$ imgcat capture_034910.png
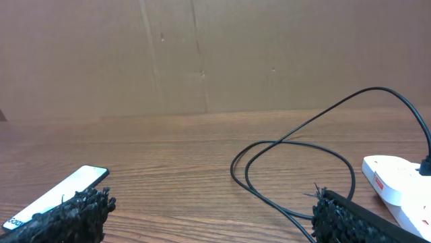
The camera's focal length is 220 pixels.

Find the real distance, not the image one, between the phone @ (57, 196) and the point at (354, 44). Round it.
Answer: 27 inches.
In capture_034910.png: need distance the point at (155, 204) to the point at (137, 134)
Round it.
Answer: 11 inches.
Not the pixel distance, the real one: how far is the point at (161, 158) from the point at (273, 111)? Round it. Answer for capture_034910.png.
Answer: 12 inches.
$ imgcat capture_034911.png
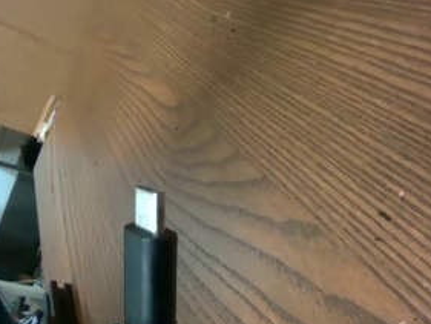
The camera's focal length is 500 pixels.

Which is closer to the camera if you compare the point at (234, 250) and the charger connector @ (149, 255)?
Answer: The charger connector @ (149, 255).
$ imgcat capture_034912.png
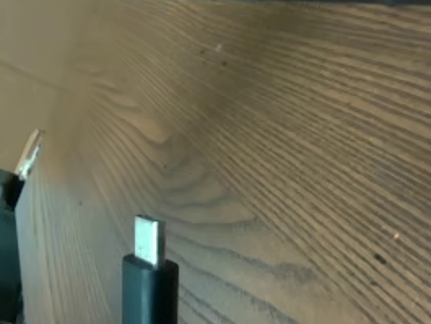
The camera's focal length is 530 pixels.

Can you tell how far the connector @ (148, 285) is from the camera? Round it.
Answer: 3 inches.
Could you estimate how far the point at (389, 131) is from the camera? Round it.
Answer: 8 inches.
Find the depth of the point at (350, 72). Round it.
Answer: 9 inches.
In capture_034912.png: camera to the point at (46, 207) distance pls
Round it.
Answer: 24 inches.
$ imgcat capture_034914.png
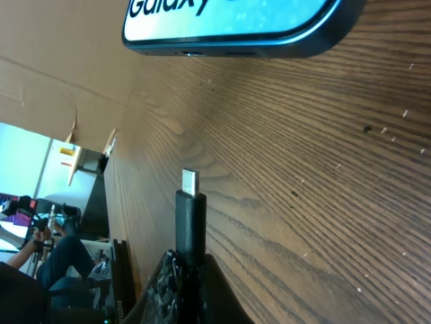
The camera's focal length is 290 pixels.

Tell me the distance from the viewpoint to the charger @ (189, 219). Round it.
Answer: 3 inches.
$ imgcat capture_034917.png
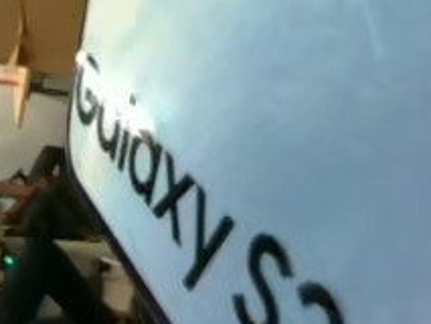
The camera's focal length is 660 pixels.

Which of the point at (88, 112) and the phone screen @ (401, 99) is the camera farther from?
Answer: The point at (88, 112).
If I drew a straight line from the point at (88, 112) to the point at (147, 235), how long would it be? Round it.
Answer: 1 inch.
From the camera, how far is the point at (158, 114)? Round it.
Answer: 3 inches.
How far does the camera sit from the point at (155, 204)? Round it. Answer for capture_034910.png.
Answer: 14 inches.
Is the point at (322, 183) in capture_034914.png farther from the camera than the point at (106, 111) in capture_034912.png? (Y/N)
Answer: N.
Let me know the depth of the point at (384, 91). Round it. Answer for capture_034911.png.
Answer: 8 inches.
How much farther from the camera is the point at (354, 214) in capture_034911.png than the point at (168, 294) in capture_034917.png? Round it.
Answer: 5 inches.
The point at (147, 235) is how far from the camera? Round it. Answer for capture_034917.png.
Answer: 3 inches.
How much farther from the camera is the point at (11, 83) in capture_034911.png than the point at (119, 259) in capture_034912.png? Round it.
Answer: 15 inches.
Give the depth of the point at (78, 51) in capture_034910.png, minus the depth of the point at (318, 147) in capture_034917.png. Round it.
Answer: 23 inches.
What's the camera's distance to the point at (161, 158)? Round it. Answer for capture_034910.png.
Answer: 18 inches.
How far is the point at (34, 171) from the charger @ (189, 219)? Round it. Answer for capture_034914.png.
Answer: 156 inches.
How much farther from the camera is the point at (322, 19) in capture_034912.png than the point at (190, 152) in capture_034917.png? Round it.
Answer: 8 inches.
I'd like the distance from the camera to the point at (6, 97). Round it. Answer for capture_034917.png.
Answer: 150 inches.
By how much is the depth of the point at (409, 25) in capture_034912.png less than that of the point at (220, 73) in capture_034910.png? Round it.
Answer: 15 inches.
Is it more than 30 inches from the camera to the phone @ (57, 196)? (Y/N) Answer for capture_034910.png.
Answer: N.
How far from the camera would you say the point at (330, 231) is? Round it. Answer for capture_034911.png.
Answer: 8 inches.
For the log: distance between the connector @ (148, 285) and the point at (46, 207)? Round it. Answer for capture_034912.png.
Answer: 22 inches.
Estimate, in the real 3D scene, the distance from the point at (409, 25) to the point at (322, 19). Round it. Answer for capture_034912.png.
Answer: 2 inches.
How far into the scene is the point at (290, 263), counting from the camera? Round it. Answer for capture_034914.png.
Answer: 6 inches.
